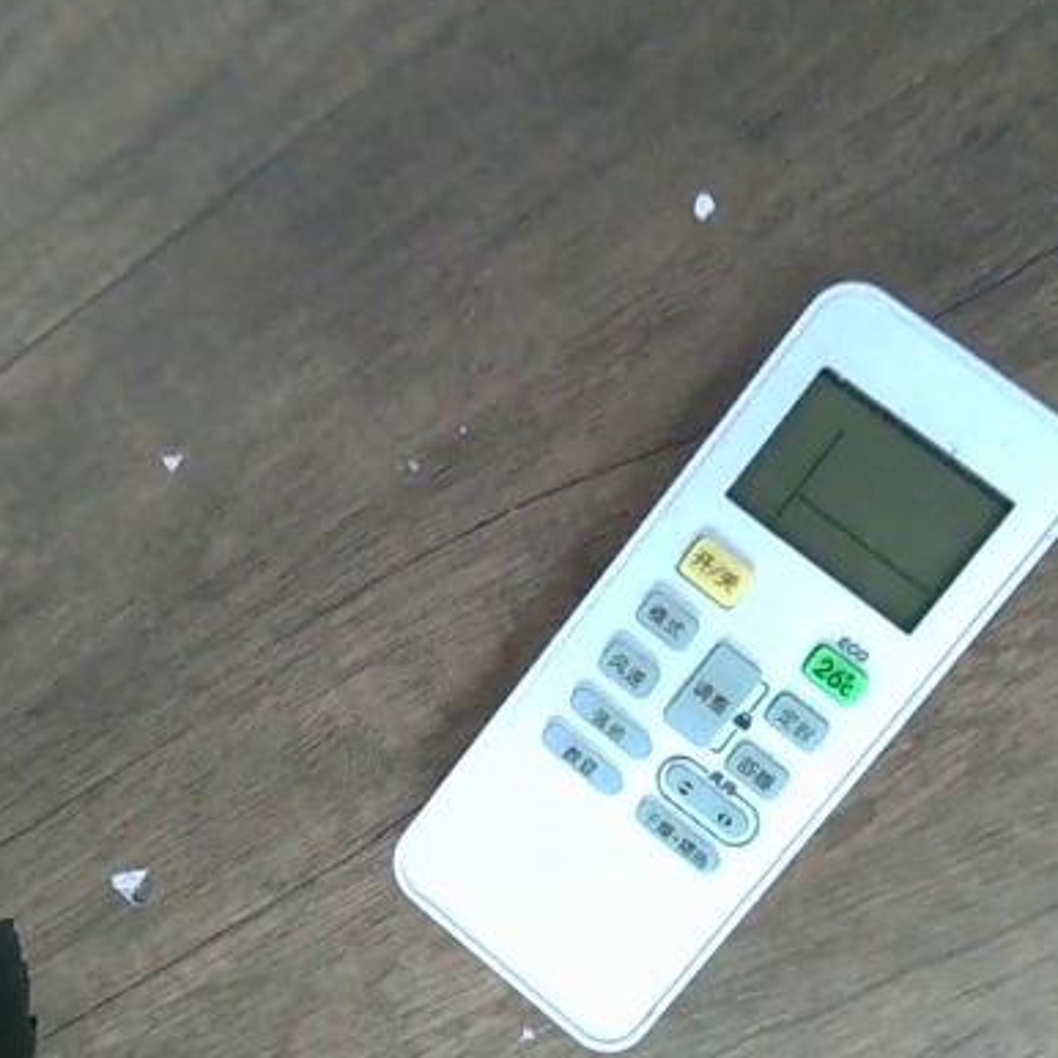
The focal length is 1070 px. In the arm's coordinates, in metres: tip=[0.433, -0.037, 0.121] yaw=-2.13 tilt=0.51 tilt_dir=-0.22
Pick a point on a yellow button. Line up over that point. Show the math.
Yellow button: pixel (711, 566)
Where the gripper would land: (667, 844)
Gap right in the image ≈ 0.007 m
Gap up in the image ≈ 0.047 m
Image right, in the arm's axes = (cos(yaw), sin(yaw)) = (cos(-2.13), sin(-2.13)) = (-0.531, -0.848)
Image up, in the arm's axes = (-sin(yaw), cos(yaw)) = (0.848, -0.531)
Move = gap right · image right + gap up · image up = 0.007 · (-0.531, -0.848) + 0.047 · (0.848, -0.531) = (0.036, -0.031) m
New position = tip + move = (0.433, -0.037) + (0.036, -0.031) = (0.469, -0.068) m
Length of the move = √(0.036² + (-0.031)²) = 0.048 m
Already lined up (within 0.02 m)? 0.048 ≥ 0.02, so no
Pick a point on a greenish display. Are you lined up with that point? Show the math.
Greenish display: pixel (845, 483)
Where the gripper would land: (667, 844)
Gap right in the image ≈ 0.029 m
Gap up in the image ≈ 0.061 m
Image right, in the arm's axes = (cos(yaw), sin(yaw)) = (cos(-2.13), sin(-2.13)) = (-0.531, -0.848)
Image up, in the arm's axes = (-sin(yaw), cos(yaw)) = (0.848, -0.531)
Move = gap right · image right + gap up · image up = 0.029 · (-0.531, -0.848) + 0.061 · (0.848, -0.531) = (0.036, -0.057) m
New position = tip + move = (0.433, -0.037) + (0.036, -0.057) = (0.469, -0.094) m
Length of the move = √(0.036² + (-0.057)²) = 0.067 m
Lined up (within 0.02 m)? 0.067 ≥ 0.02, so no
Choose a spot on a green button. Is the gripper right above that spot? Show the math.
Green button: pixel (831, 672)
Where the gripper would land: (667, 844)
Gap right in the image ≈ 0.027 m
Gap up in the image ≈ 0.029 m
Image right, in the arm's axes = (cos(yaw), sin(yaw)) = (cos(-2.13), sin(-2.13)) = (-0.531, -0.848)
Image up, in the arm's axes = (-sin(yaw), cos(yaw)) = (0.848, -0.531)
Move = gap right · image right + gap up · image up = 0.027 · (-0.531, -0.848) + 0.029 · (0.848, -0.531) = (0.010, -0.038) m
New position = tip + move = (0.433, -0.037) + (0.010, -0.038) = (0.443, -0.075) m
Length of the move = √(0.010² + (-0.038)²) = 0.039 m
Lined up (within 0.02 m)? 0.039 ≥ 0.02, so no
